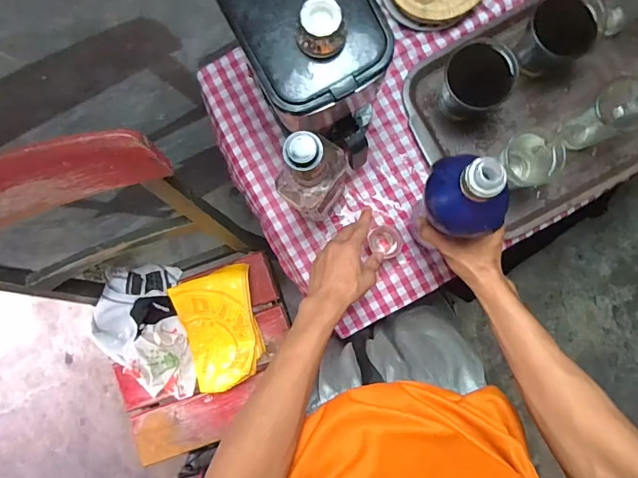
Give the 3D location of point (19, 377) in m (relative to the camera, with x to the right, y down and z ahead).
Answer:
(-0.969, 0.447, 1.306)

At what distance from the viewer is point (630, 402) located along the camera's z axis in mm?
1210

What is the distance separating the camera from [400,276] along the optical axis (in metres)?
0.628

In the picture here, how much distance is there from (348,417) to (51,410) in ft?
4.411

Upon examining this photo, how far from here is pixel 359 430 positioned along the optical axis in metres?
0.397

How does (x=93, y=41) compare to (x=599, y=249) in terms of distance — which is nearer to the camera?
(x=93, y=41)

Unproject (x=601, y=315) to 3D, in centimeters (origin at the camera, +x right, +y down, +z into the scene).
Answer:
(86.8, 23.5, 123.9)

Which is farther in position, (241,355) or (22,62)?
(241,355)

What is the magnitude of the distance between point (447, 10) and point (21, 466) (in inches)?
67.38

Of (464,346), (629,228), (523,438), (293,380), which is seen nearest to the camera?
(293,380)

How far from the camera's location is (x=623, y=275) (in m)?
1.247

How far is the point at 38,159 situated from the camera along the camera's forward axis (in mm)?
453

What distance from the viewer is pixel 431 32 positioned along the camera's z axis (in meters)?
0.610

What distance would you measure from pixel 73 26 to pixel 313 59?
11.94 inches

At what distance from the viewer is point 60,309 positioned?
133.6 centimetres

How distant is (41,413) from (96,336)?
0.705 m

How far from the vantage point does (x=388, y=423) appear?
397 mm

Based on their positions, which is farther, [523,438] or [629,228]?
[629,228]

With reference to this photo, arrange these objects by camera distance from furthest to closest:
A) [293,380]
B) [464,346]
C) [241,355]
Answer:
1. [241,355]
2. [464,346]
3. [293,380]

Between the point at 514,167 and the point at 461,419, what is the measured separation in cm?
37.4

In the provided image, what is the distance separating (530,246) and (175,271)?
103.5cm

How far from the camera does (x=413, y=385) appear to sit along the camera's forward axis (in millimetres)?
435

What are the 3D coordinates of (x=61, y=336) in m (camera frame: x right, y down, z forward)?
(-0.837, 0.317, 1.311)
